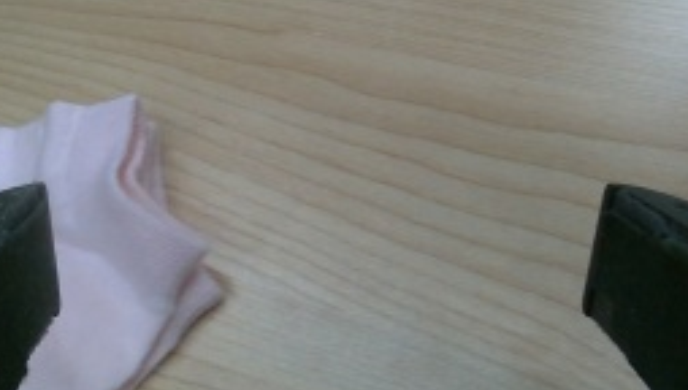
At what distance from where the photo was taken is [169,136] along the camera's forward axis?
180 mm

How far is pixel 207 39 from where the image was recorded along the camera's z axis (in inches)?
8.05

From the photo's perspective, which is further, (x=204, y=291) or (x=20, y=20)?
(x=20, y=20)

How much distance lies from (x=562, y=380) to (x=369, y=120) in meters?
0.084

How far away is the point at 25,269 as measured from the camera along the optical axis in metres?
0.078

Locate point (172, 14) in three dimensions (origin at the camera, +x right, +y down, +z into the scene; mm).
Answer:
(-65, -68, 215)

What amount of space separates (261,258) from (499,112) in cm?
7.8

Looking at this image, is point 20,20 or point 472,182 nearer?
point 472,182

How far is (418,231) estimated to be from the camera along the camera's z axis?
152 mm

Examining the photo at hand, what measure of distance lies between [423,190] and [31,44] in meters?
0.166

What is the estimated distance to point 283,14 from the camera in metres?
0.207

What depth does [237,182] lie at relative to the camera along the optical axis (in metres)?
0.167

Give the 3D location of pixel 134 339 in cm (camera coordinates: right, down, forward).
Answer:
(-5.1, 3.5, 13.9)

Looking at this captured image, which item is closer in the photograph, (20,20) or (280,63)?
(280,63)

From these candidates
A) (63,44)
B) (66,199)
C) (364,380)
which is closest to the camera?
(364,380)

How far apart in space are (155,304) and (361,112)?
0.081 metres

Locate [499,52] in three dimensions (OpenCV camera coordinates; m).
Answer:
(0.046, -0.043, 0.184)

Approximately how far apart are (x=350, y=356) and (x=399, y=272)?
24mm

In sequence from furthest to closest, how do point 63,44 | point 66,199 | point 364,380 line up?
point 63,44, point 66,199, point 364,380

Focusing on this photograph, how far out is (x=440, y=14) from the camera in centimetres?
19.6

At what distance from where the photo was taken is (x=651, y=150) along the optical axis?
6.24 inches

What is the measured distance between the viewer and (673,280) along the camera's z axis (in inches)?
2.97
